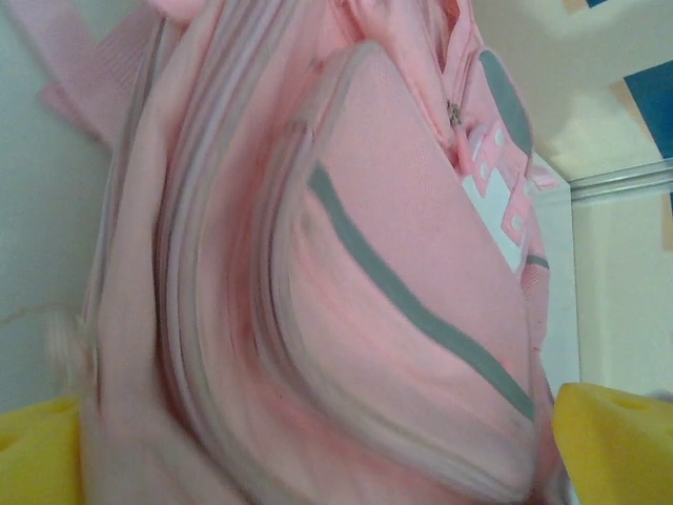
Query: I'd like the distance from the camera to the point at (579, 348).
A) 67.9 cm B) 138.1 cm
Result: A
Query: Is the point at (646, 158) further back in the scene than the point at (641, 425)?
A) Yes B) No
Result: A
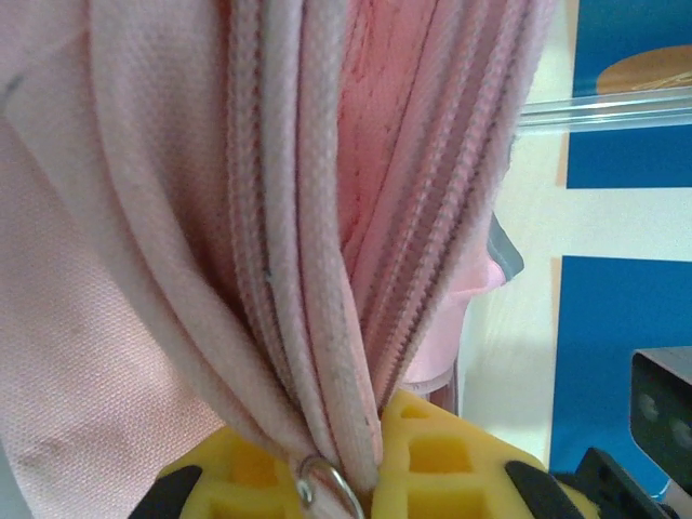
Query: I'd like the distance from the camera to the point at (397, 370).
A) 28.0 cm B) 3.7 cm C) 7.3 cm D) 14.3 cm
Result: C
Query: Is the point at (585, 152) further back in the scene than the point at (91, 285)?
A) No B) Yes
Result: B
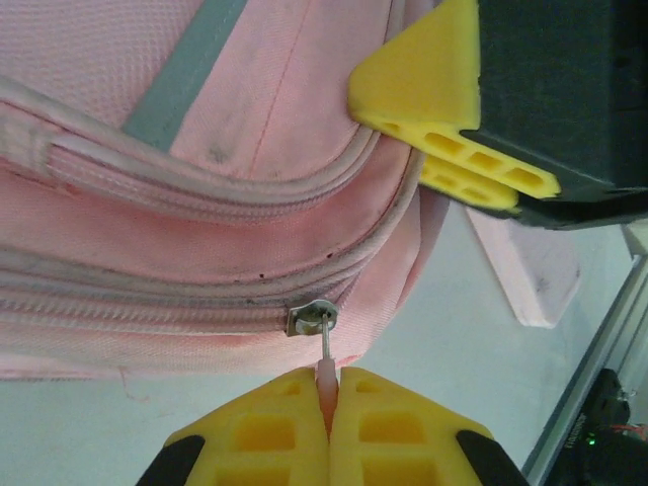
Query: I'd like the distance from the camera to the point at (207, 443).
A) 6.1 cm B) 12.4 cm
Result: A
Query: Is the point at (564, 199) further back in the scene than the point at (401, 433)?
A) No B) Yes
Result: B
